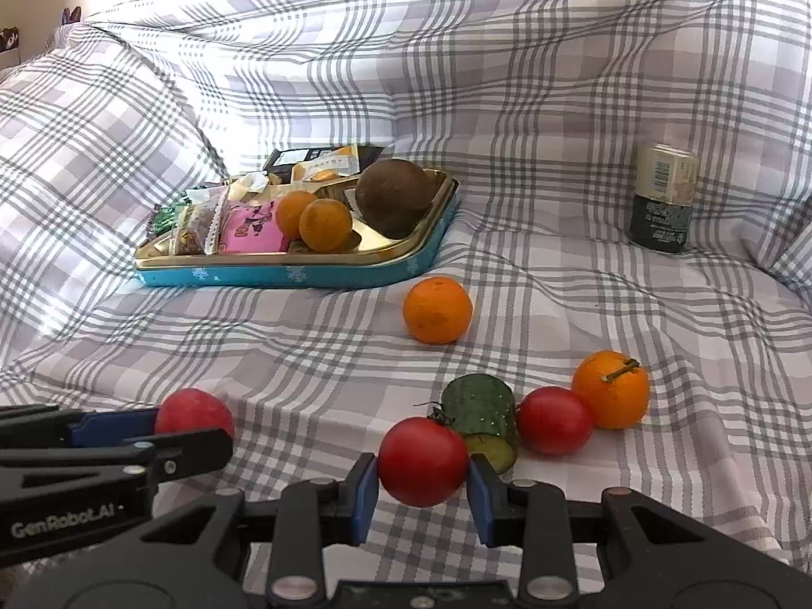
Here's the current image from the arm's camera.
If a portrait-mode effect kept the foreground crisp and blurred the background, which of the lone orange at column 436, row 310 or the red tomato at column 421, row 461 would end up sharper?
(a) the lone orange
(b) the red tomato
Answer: b
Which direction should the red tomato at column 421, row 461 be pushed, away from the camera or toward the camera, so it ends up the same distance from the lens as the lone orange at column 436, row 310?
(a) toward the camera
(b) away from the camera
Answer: b
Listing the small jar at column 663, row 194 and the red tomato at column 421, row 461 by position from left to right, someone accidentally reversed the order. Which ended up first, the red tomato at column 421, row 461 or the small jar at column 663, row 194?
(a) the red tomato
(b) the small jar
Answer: b
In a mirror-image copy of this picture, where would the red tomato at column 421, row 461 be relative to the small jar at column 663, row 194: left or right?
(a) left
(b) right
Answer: b
